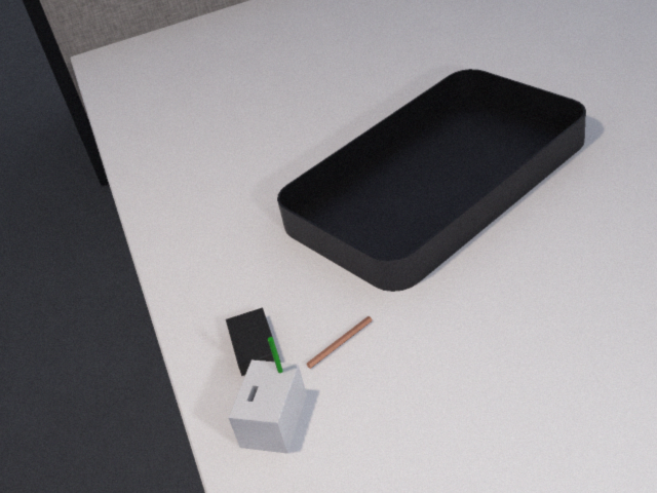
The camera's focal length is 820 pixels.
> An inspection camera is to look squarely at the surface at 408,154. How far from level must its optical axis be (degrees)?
90°
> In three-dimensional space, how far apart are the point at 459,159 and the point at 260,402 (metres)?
0.42 meters
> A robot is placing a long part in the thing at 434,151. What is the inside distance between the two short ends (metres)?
0.34 meters
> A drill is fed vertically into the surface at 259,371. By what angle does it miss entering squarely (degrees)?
0°
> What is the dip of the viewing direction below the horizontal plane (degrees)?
40°
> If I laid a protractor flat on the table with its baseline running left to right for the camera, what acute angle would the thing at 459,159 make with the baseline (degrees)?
43°
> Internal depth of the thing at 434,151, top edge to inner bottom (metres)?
0.04 meters
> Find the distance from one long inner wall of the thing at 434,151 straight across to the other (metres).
0.19 meters
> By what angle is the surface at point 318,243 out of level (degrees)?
90°
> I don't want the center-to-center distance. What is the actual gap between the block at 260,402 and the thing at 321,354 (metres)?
0.03 meters
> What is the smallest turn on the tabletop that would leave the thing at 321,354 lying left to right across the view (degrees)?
41°
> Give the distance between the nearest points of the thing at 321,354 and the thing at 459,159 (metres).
0.04 meters
